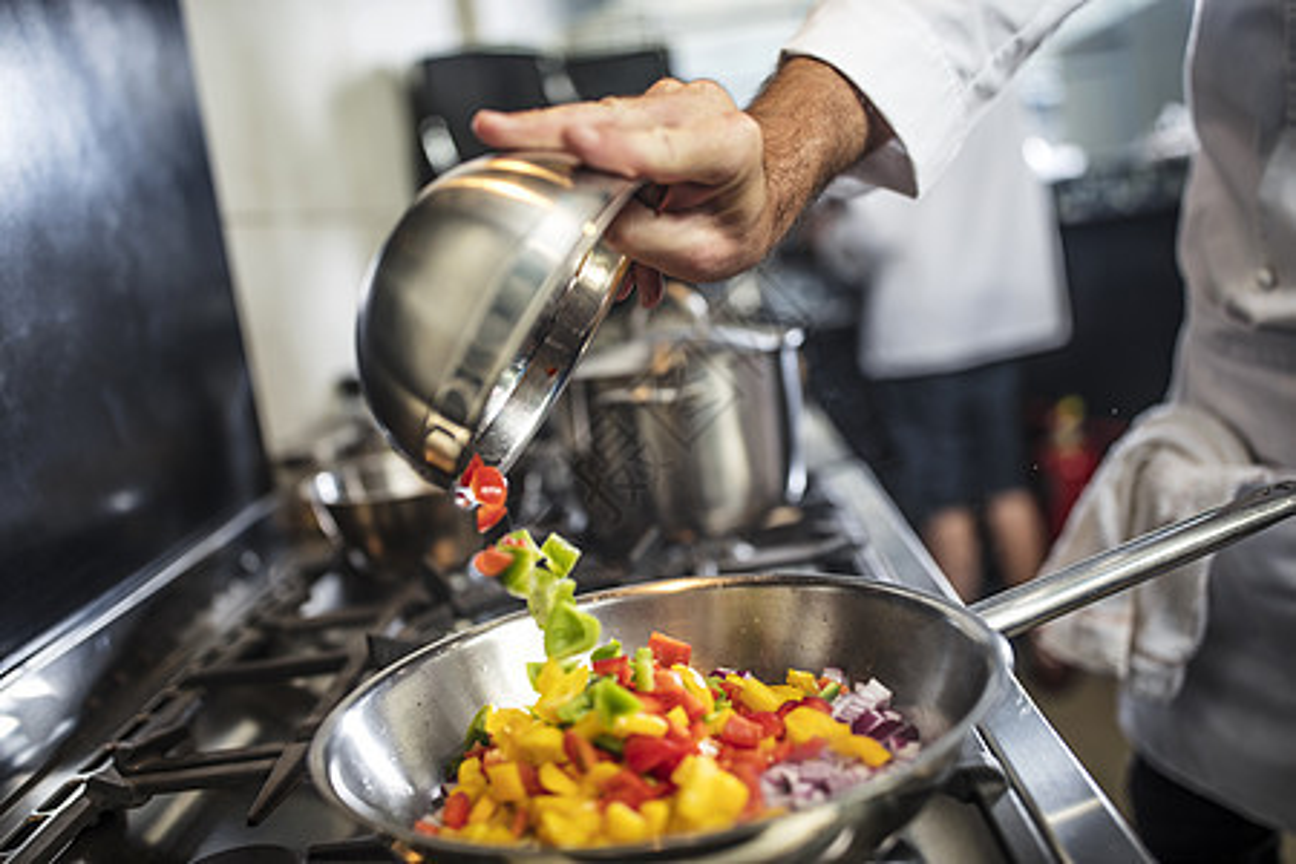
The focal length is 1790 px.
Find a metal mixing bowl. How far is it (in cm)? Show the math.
Location: (488, 306)
Endpoints: (407, 456), (565, 156)
Span in the image = √((565 - 407)² + (456 - 156)²) = 339 px
True span ≈ 17.7 cm
Depth = focal length × true span / span in the image = 1790 × 17.7 / 339 = 93.5 cm
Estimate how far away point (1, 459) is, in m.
1.302
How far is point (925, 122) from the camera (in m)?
1.298
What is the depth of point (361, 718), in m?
1.017
